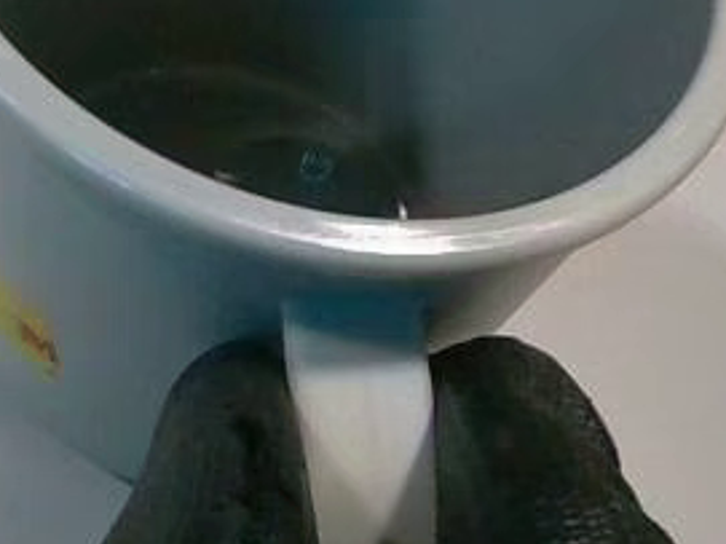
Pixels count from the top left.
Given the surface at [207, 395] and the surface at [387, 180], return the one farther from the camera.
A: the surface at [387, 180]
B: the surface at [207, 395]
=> A: the surface at [387, 180]
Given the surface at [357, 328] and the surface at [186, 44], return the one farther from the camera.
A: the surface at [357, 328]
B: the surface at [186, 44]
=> B: the surface at [186, 44]
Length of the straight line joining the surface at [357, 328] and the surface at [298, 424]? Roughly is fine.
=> 1 centimetre
